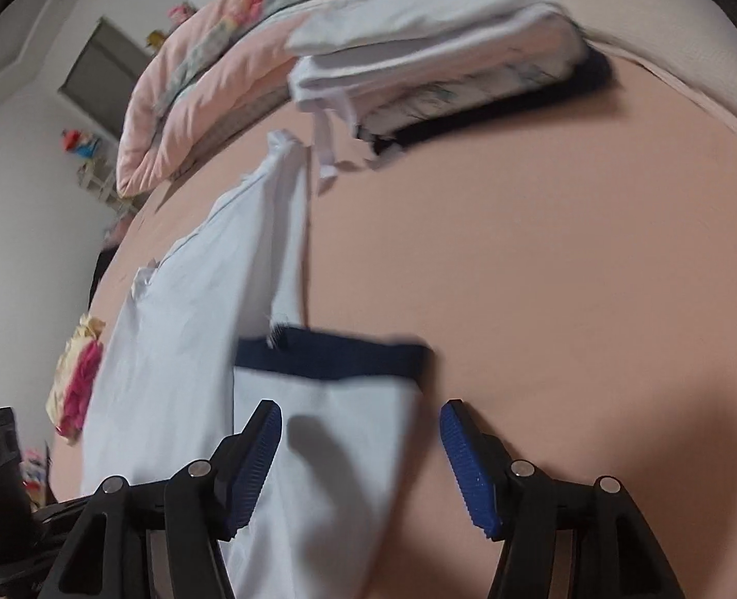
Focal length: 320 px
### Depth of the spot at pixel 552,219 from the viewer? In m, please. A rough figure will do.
0.12 m or so.

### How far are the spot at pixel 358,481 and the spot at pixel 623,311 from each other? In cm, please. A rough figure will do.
~12 cm

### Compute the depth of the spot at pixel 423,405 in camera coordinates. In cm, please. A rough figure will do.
It's 11 cm away.

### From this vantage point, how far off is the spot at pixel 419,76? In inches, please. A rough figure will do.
Roughly 6 in.

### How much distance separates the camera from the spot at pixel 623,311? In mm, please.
Estimated at 87 mm.

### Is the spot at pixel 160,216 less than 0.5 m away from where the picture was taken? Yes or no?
no

